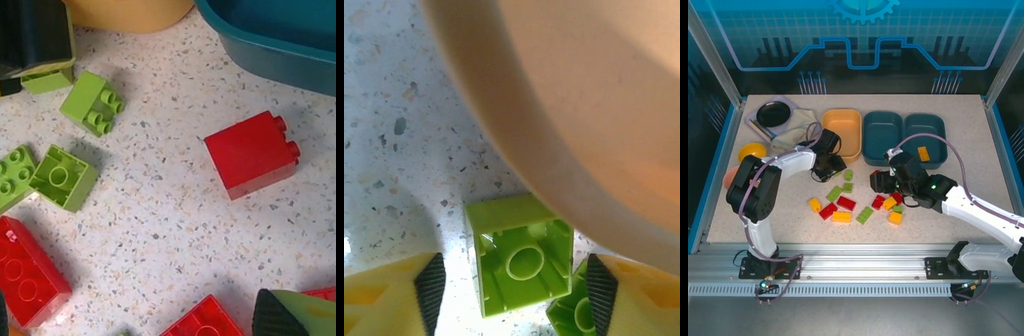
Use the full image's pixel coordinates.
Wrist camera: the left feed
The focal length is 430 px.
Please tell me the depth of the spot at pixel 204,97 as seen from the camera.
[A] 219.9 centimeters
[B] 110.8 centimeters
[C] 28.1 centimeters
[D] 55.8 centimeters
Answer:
C
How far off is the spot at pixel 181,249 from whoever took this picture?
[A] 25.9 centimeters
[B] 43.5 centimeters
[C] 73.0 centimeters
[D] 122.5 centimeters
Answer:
A
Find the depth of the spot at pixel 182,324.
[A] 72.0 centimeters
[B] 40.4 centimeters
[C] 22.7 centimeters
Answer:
C
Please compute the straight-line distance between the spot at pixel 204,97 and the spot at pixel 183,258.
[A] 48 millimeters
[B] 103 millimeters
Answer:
B
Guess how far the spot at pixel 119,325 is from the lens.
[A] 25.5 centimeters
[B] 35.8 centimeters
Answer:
A
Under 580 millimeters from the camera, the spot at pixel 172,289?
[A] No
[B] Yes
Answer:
B
